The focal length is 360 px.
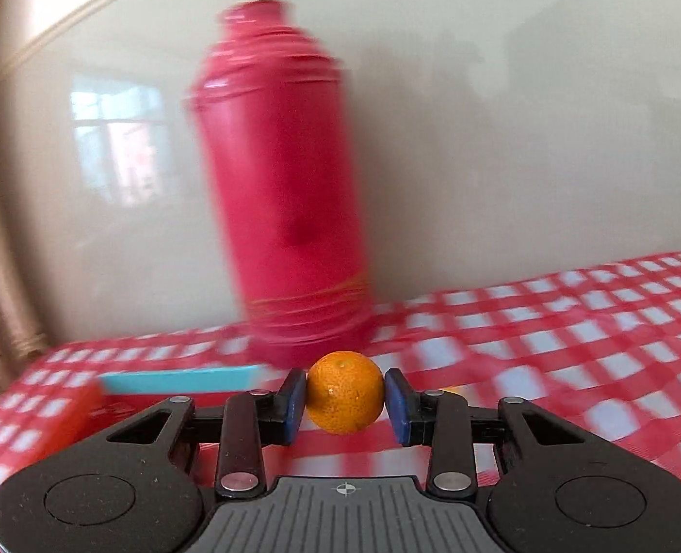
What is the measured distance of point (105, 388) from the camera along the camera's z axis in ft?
0.870

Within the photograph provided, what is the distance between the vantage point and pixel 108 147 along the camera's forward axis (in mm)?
417

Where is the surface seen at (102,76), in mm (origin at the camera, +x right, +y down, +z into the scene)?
(-344, -293, 381)

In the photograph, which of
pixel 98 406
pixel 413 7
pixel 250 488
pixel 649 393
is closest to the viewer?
pixel 250 488

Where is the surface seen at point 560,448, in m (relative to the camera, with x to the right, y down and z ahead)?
(0.049, 0.037, 0.063)

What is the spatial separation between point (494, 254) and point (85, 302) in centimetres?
63.7

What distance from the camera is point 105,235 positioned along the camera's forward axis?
1.506 feet

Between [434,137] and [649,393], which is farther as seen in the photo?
[434,137]

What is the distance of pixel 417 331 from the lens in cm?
35.8

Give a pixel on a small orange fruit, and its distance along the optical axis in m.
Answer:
[345, 392], 0.124 m

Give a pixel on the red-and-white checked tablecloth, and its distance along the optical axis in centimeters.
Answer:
(589,343), 28.4 centimeters

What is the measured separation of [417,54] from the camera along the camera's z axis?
0.373 metres

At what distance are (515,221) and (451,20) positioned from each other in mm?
278

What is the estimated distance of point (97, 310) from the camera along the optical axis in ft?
1.638

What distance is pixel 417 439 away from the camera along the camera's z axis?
0.096 m

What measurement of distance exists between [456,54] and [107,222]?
52.9 centimetres

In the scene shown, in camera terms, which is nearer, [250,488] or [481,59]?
[250,488]

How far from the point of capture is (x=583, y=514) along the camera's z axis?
0.137 ft

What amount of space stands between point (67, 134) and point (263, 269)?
42.6cm
